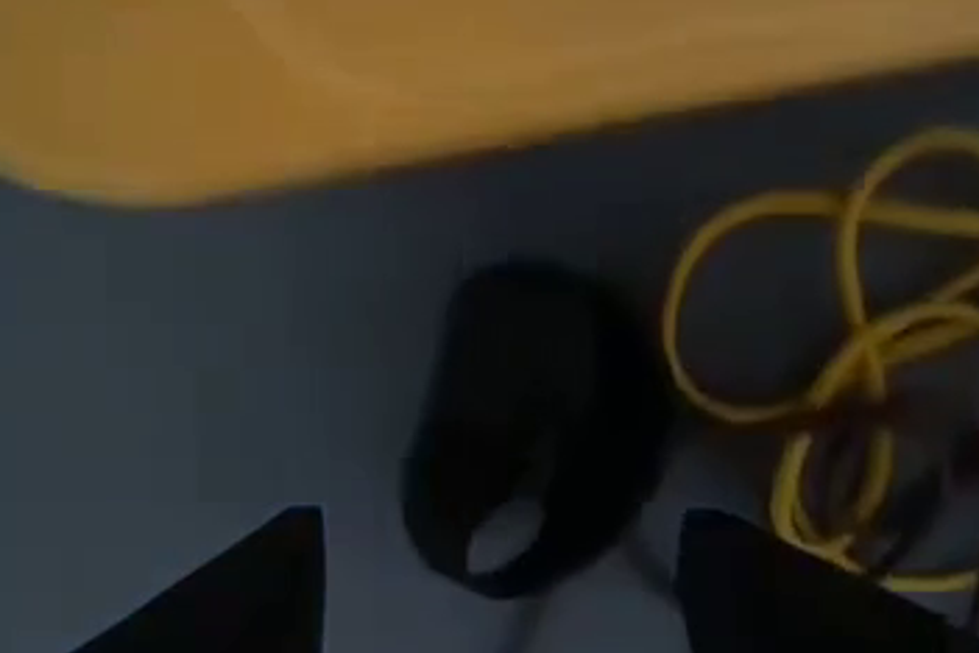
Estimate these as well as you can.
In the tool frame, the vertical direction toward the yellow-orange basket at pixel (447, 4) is up.
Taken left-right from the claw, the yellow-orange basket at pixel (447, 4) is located 0.7 cm to the left.
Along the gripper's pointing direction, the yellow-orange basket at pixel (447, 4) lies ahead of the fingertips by 5.1 cm.
